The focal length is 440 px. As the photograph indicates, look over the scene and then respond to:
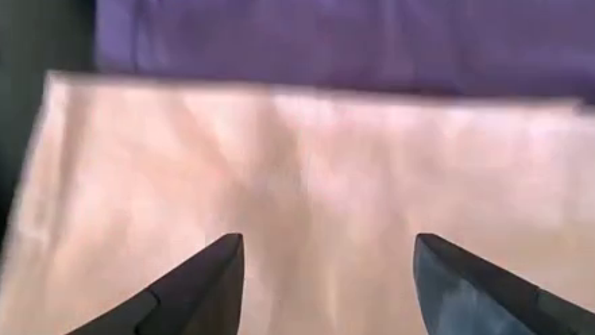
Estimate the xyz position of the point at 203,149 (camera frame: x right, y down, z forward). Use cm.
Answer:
(-3.6, -0.7, 16.6)

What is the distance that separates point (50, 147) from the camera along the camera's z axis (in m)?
0.170

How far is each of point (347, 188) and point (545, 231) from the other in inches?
2.78

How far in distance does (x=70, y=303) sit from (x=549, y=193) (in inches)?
6.91

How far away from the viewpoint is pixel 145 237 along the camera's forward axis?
0.521 feet

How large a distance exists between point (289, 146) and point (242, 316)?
6.3 cm

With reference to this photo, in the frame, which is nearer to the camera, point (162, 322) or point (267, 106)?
point (162, 322)

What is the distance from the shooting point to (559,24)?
17.1cm

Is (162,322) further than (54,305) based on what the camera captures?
No

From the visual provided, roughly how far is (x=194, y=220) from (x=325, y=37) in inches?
3.41

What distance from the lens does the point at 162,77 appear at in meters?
0.174

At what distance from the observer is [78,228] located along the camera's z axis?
0.161m

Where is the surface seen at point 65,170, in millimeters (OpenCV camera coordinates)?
(-89, 1, 167)

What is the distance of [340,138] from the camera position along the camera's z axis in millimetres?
164

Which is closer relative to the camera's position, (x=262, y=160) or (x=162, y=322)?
(x=162, y=322)

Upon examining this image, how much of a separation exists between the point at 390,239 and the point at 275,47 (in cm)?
8.6

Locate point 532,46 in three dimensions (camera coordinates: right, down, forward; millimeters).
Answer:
(90, -46, 169)

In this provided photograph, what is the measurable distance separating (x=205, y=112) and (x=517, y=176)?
0.386 ft

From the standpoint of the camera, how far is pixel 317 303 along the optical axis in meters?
0.150

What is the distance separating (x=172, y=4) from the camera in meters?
0.183

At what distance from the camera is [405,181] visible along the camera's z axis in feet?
0.520
